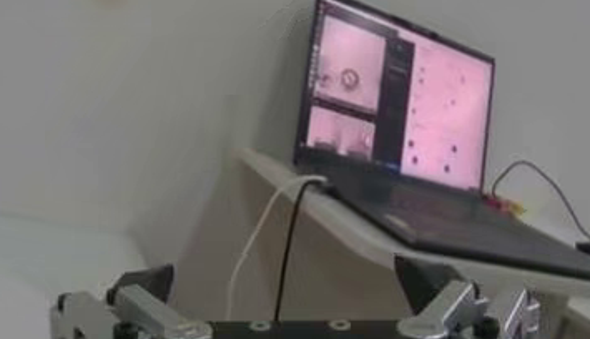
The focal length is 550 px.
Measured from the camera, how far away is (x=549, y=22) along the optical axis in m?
0.99

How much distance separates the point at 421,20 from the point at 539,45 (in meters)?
0.26

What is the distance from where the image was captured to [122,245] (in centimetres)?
70.6

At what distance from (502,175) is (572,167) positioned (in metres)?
0.19

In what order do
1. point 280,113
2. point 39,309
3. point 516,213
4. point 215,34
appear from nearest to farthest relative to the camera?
point 39,309, point 215,34, point 280,113, point 516,213

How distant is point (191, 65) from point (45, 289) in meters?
0.35

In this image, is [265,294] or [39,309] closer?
[39,309]

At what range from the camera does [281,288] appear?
600mm

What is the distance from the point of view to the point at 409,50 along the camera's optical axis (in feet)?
2.75

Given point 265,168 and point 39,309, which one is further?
point 265,168

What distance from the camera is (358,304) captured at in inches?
22.94

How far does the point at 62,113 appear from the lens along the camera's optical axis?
0.67 meters

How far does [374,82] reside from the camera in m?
0.80

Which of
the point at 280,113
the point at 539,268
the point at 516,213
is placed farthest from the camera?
the point at 516,213

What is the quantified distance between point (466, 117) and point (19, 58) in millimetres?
657

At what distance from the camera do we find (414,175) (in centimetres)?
82.2

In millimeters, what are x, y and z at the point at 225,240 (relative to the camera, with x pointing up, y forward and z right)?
(-105, 818, -105)

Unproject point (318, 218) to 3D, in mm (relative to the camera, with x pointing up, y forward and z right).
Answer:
(-50, 569, 23)

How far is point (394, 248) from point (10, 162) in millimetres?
473

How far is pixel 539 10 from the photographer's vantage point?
979mm

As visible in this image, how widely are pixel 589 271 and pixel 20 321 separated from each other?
1.901 ft

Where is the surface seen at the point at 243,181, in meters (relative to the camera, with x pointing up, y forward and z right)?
(-0.018, 0.800, -0.076)

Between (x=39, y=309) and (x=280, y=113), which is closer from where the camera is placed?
(x=39, y=309)
